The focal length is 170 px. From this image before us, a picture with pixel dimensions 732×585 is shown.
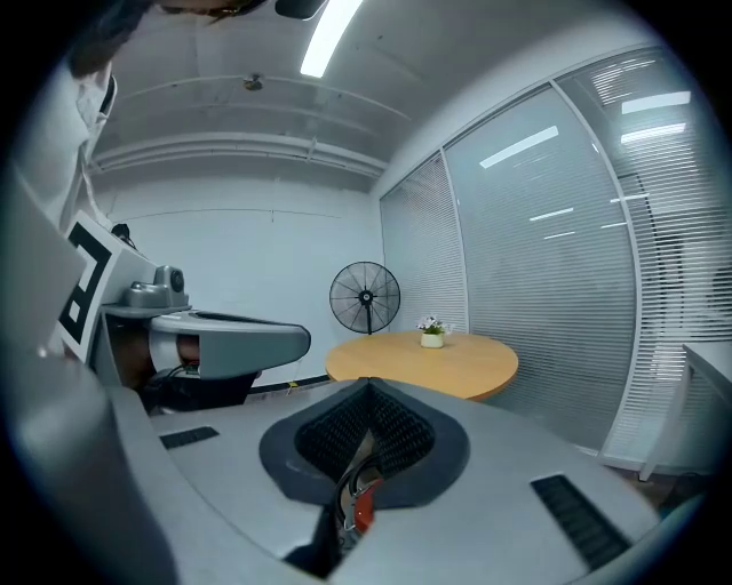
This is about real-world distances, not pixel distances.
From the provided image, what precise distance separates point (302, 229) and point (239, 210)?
788 millimetres

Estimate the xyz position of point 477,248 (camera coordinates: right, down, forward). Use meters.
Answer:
(0.787, -0.328, 1.116)

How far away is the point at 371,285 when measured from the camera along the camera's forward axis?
195.3 cm

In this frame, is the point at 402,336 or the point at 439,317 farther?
the point at 439,317

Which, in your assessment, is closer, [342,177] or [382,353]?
[382,353]

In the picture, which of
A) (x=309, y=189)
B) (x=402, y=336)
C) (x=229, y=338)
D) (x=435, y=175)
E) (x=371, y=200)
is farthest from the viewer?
(x=371, y=200)

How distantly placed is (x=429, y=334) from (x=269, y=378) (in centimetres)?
179.2

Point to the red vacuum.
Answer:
[364, 510]

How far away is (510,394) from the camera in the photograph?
881 millimetres

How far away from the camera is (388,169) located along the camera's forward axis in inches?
79.15

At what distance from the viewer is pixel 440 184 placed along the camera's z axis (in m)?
1.342

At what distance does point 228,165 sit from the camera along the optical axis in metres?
1.511

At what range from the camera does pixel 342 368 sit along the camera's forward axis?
2.307ft

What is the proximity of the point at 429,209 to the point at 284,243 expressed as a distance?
1.602 meters

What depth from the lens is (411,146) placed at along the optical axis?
1.608 meters

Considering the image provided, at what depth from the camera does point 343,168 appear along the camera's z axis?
1.938 meters

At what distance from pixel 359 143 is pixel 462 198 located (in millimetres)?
2006

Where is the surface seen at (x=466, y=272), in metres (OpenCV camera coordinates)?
(0.738, -0.160, 1.211)
